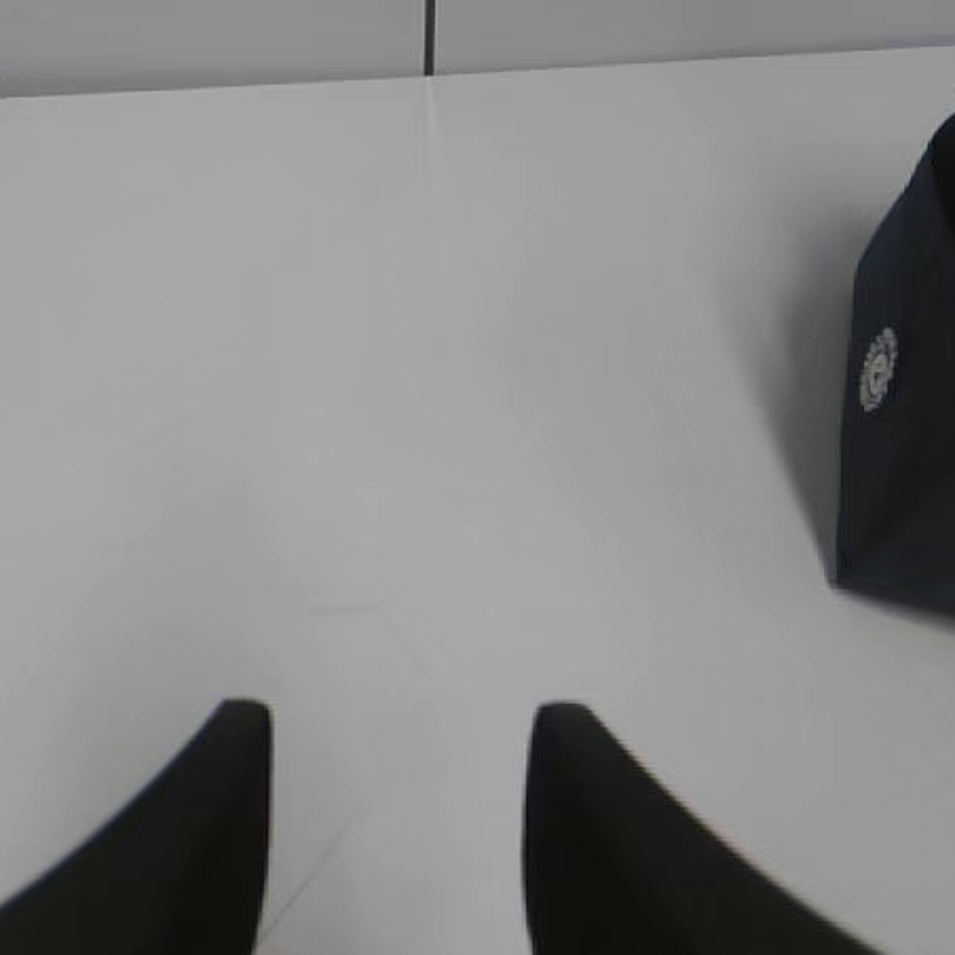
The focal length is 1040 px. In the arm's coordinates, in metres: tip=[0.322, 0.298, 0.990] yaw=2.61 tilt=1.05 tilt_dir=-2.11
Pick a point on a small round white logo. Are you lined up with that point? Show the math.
Small round white logo: at (877, 366)
Going straight down, the gripper lands: below the picture
Gap right in the picture ~ 0.199 m
Gap up in the picture ~ 0.254 m
Picture right, in the arm's axes = (cos(yaw), sin(yaw)) = (cos(2.61), sin(2.61)) = (-0.862, 0.507)
Picture up, in the arm's axes = (-sin(yaw), cos(yaw)) = (-0.507, -0.862)
Move = gap right * picture right + gap up * picture up = 0.199 * (-0.862, 0.507) + 0.254 * (-0.507, -0.862) = (-0.300, -0.118) m
Target = tip + move = (0.322, 0.298) + (-0.300, -0.118) = (0.022, 0.180) m
Length of the move = sqrt((-0.300)**2 + (-0.118)**2) = 0.322 m
Lined up (within 0.02 m)? 0.322 >= 0.02, so no
